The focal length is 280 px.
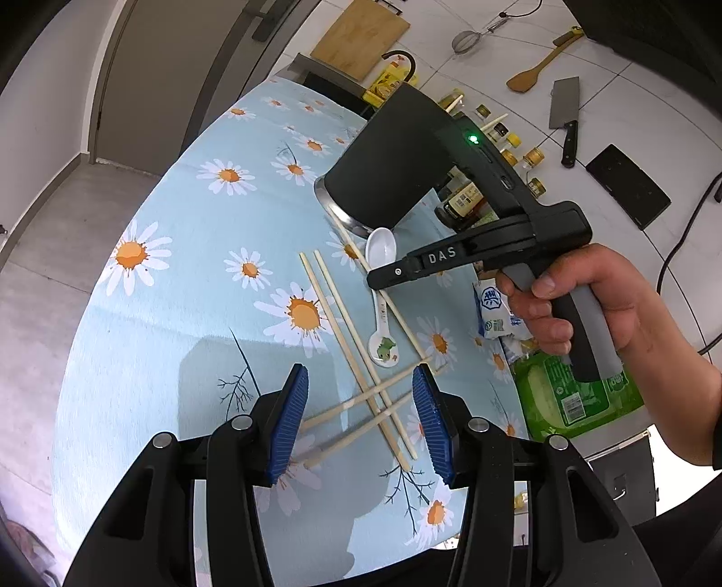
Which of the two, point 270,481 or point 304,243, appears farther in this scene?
point 304,243

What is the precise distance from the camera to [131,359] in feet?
0.364

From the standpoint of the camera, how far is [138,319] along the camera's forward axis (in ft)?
0.406

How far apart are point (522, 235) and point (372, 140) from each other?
0.616ft

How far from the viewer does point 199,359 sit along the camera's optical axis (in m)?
0.139

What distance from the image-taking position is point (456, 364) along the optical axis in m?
0.291

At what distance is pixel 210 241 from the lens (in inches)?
7.24

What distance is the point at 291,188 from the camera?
282 mm

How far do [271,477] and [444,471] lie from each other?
50 mm

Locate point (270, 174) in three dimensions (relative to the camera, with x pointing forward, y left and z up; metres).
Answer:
(0.273, 0.102, 0.140)

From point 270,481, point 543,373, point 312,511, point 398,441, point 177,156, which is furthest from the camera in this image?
point 177,156

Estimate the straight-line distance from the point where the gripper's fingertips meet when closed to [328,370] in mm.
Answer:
65

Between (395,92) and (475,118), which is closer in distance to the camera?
(395,92)

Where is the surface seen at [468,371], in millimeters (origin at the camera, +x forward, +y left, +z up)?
(298, -121, -79)

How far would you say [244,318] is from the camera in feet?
0.564

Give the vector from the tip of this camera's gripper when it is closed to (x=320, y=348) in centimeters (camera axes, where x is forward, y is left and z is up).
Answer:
(6.6, 3.0, 0.2)

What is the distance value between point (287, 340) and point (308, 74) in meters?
1.057

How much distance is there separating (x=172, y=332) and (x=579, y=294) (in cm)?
26.1

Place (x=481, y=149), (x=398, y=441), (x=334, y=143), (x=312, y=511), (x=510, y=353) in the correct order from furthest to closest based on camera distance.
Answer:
1. (x=334, y=143)
2. (x=510, y=353)
3. (x=398, y=441)
4. (x=481, y=149)
5. (x=312, y=511)

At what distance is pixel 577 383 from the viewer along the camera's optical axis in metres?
0.287

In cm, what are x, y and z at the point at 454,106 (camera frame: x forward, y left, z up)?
(59.5, -24.9, 53.4)

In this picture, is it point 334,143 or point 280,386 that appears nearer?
point 280,386

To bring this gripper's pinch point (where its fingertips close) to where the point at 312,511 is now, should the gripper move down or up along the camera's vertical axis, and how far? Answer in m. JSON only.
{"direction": "down", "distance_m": 0.086}

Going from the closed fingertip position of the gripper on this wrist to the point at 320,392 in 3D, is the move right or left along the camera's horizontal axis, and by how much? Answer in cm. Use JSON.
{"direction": "left", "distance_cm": 2.8}

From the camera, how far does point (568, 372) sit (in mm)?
303

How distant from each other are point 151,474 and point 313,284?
189 millimetres
